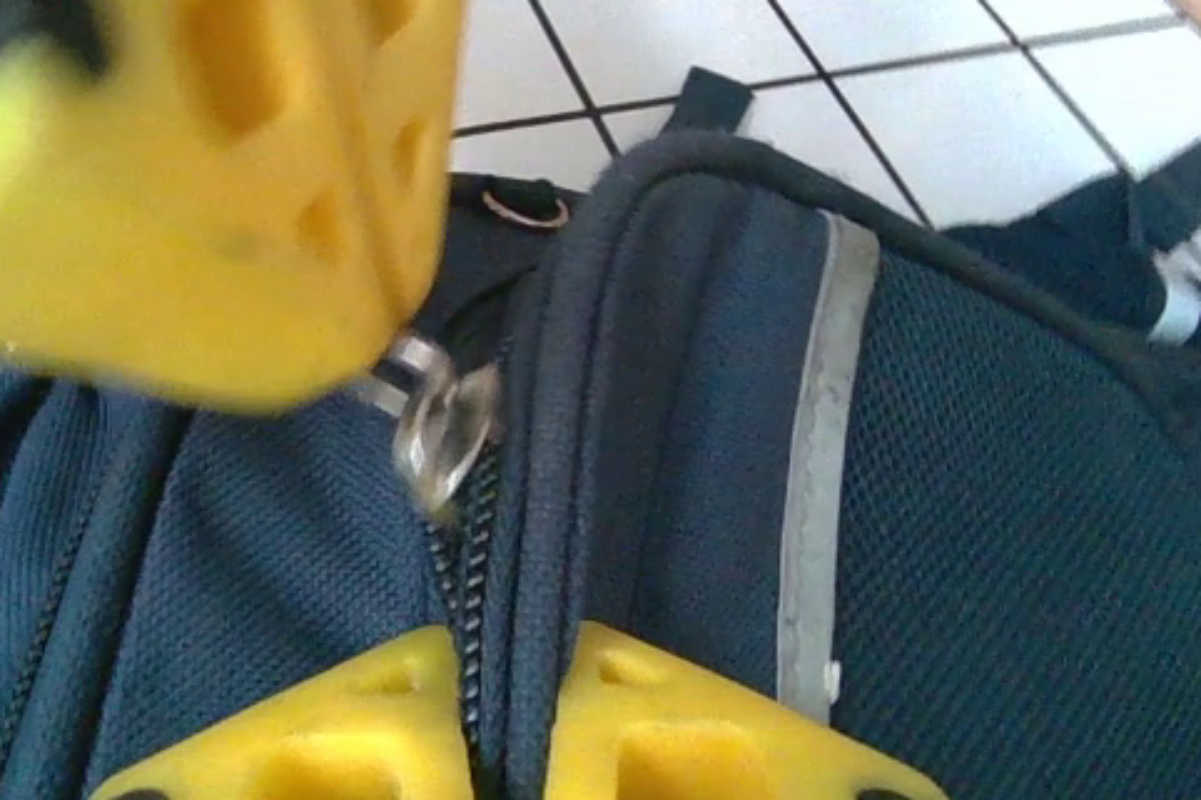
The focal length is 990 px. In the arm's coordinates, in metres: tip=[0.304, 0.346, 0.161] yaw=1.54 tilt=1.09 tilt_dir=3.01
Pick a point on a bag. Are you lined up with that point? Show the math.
Bag: pixel (816, 454)
Spot straight below the gripper: (501, 685)
Gap right in the picture ≈ 0.042 m
Gap up in the picture ≈ 0.032 m
Picture right, in the arm's axes = (cos(yaw), sin(yaw)) = (cos(1.54), sin(1.54)) = (0.031, 1.000)
Picture up, in the arm's axes = (-sin(yaw), cos(yaw)) = (-1.000, 0.031)
Move = gap right × picture right + gap up × picture up = 0.042 × (0.031, 1.000) + 0.032 × (-1.000, 0.031) = (-0.031, 0.043) m
Goal = tip + move = (0.304, 0.346) + (-0.031, 0.043) = (0.273, 0.389) m
Distance to move = √((-0.031)² + 0.043²) = 0.053 m
Lined up (within 0.02 m)? 0.053 ≥ 0.02, so no
